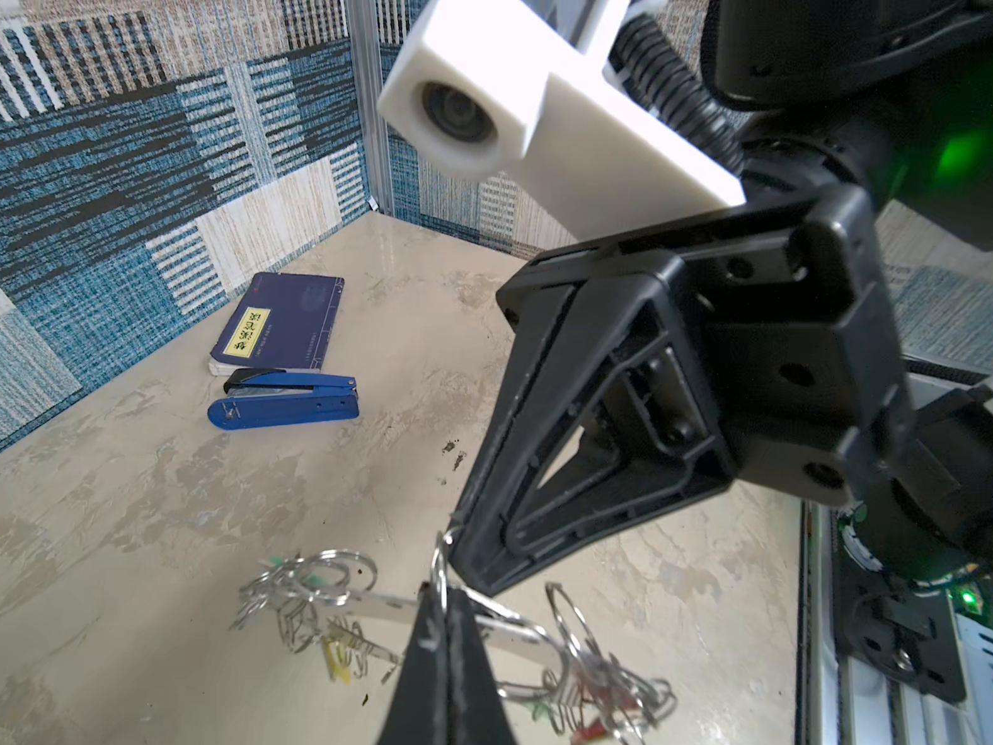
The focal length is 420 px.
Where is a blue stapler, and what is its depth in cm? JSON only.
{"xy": [271, 398], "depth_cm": 44.6}
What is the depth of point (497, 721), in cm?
6.1
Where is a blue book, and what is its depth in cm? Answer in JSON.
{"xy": [280, 326], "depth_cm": 55.8}
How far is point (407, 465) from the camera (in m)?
0.43
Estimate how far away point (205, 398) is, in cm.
49.1
